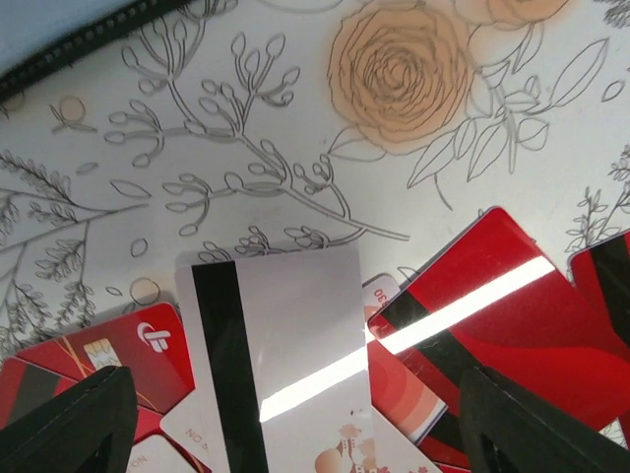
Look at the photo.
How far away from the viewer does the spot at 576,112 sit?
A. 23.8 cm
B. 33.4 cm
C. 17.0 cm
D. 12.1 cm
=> D.
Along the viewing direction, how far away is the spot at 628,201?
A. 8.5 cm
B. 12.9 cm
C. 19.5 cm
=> B.
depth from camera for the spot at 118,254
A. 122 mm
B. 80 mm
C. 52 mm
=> A.
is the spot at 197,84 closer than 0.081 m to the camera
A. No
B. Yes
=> A.
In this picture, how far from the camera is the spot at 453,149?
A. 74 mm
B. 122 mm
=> B.
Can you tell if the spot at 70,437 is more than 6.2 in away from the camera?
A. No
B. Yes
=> A.
